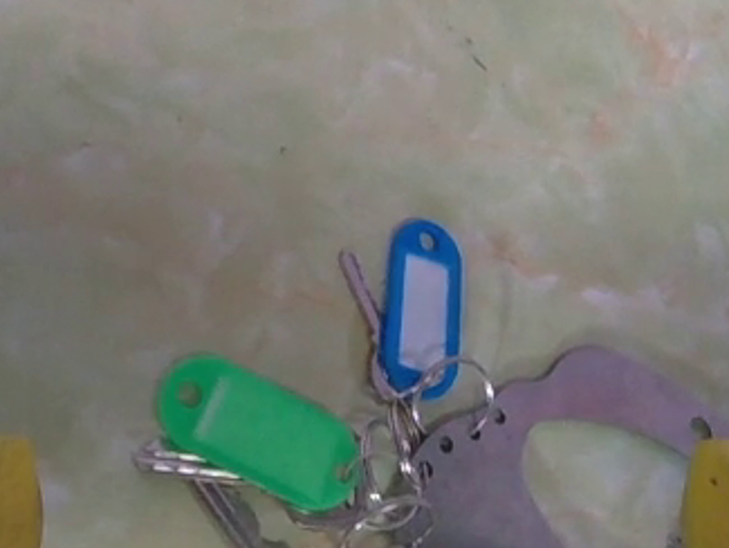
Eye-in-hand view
**Are my finger tips less than 7 cm off from the green tag seen at x=223, y=412?
(a) Yes
(b) No**
b

**How far is the fingertip position from the blue plastic tag seen at x=418, y=338?
(a) 28.5 cm
(b) 13.4 cm**
b

